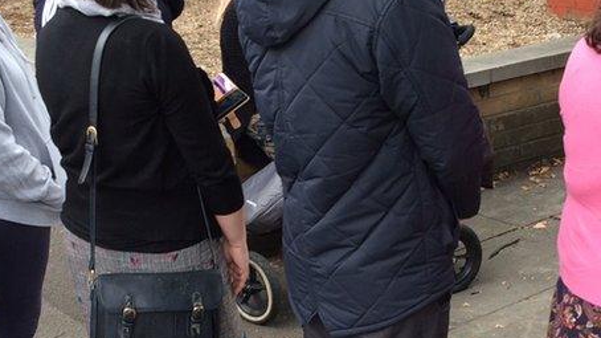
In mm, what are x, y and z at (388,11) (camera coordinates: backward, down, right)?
(-2061, -332, 185)

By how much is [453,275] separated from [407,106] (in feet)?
1.55

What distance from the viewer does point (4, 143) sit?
9.30 ft

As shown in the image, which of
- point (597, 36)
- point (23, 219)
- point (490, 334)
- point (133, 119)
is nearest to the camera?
point (597, 36)

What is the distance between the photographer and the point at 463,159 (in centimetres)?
216

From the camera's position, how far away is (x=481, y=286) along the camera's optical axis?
4447mm

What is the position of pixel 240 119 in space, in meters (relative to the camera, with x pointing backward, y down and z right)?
(-4.15, -0.21, -0.25)

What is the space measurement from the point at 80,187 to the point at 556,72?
3.78 m

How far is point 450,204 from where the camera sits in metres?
2.29

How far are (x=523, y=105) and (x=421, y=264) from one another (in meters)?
3.60

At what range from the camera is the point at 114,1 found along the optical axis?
2.40 m

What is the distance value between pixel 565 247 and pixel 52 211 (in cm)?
158

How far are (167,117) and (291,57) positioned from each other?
0.36m

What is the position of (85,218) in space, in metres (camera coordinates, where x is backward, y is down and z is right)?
(-2.61, 0.12, -0.55)

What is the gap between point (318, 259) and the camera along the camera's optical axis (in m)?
2.32

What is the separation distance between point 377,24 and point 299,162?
0.39 meters

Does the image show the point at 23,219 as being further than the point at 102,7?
Yes

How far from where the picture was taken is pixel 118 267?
2.56 meters

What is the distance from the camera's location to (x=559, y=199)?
211 inches

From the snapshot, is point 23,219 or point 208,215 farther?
point 23,219

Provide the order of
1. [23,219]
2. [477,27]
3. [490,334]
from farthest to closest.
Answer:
[477,27] → [490,334] → [23,219]

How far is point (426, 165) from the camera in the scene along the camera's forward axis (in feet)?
7.21
